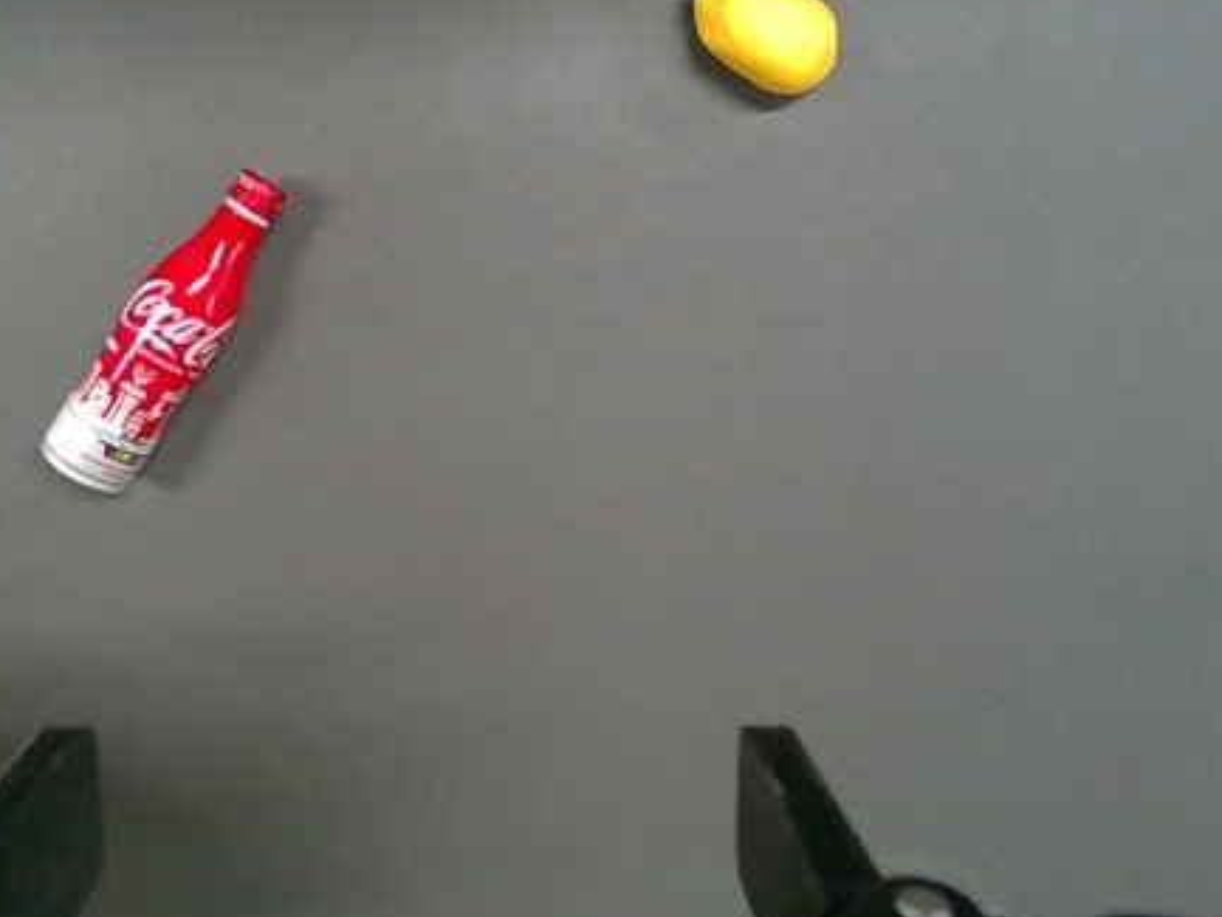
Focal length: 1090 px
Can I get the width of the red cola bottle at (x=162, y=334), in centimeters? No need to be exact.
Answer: 5 centimeters.
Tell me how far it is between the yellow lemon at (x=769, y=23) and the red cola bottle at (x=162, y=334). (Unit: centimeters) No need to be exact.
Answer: 37 centimeters.
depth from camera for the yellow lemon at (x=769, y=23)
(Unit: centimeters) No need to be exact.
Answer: 58 centimeters.
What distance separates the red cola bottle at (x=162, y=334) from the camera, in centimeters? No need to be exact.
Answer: 59 centimeters.
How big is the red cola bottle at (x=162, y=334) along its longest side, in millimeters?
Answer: 200 millimeters.
